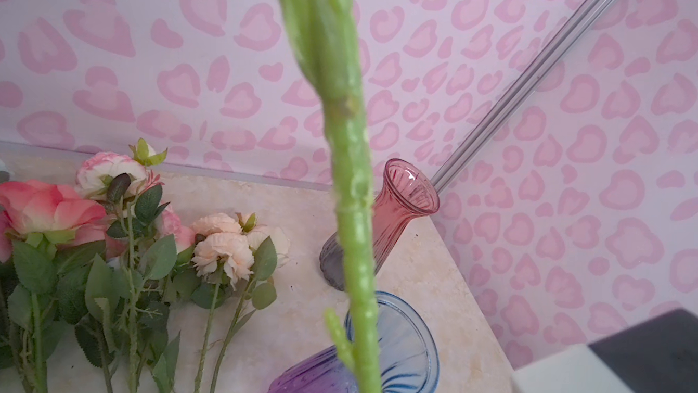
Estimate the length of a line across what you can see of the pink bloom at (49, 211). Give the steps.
Actual span ≈ 4.6 cm
Edges: (47, 183), (52, 231)
Apparent span = sqrt((52 - 47)^2 + (231 - 183)^2) = 48 px
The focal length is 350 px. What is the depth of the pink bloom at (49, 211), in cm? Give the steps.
Distance from the camera = focal length * actual span / apparent span = 350 * 4.6 / 48 = 33.5 cm
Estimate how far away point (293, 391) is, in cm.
37.5
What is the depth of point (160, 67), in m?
0.477
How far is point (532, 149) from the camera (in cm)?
78.4
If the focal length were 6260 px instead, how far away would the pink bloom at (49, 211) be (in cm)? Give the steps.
Distance from the camera = focal length * actual span / apparent span = 6260 * 4.6 / 48 = 599.9 cm
